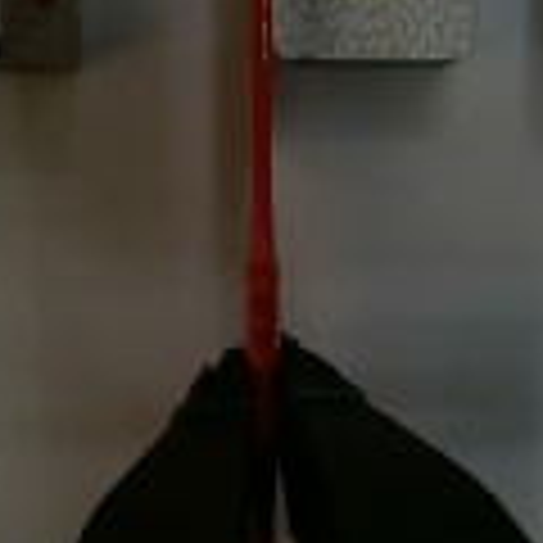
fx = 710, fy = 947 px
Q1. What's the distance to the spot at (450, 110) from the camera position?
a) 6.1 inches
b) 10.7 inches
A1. a) 6.1 inches

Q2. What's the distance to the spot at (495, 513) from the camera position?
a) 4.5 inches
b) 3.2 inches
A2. b) 3.2 inches

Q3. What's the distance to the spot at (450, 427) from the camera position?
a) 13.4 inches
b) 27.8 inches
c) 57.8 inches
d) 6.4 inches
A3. d) 6.4 inches

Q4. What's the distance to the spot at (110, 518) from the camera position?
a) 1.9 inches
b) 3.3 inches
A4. b) 3.3 inches

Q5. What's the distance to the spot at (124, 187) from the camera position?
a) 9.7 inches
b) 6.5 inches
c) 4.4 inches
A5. b) 6.5 inches

